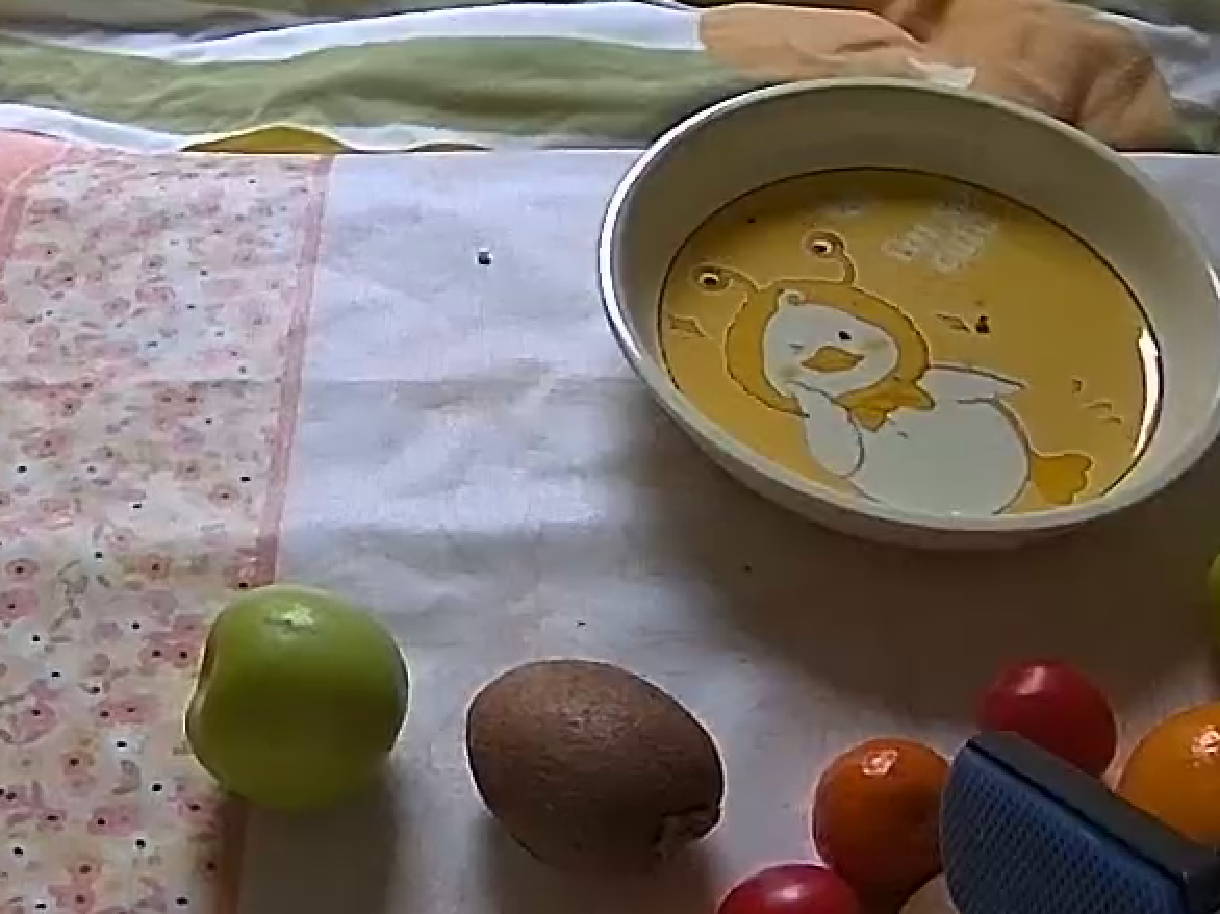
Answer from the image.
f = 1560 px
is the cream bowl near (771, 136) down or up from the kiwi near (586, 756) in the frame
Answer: up
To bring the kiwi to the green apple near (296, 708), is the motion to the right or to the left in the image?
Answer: left
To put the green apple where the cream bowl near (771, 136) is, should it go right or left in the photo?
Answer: right
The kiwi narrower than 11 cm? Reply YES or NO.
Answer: YES
